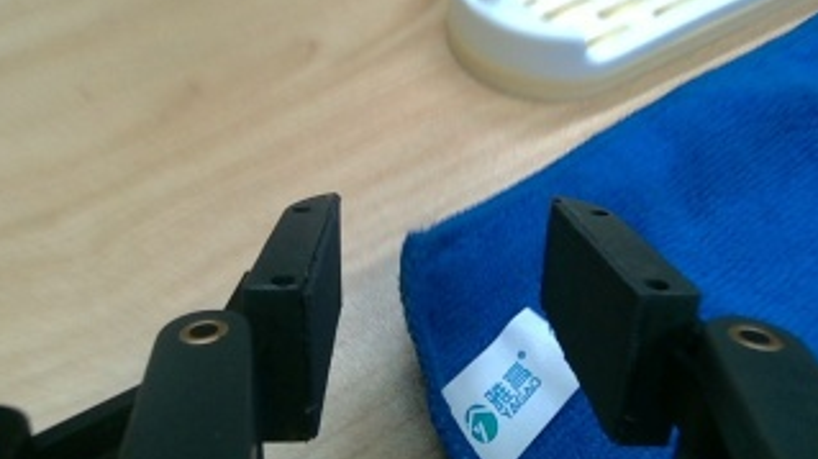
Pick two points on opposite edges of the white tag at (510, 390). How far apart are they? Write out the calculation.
Actual size ≈ 2.1 cm
Endpoints: (476, 356), (545, 425)
Size in the image = √((545 − 476)² + (425 − 356)²) = 98 px
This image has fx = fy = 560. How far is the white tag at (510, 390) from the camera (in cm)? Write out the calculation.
Depth = focal length × actual size / size in the image = 560 × 2.1 / 98 = 12.0 cm
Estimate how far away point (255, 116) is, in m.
0.178
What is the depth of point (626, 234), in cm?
8.6
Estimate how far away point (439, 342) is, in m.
0.132
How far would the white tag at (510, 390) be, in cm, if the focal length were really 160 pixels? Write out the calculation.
Depth = focal length × actual size / size in the image = 160 × 2.1 / 98 = 3.4 cm
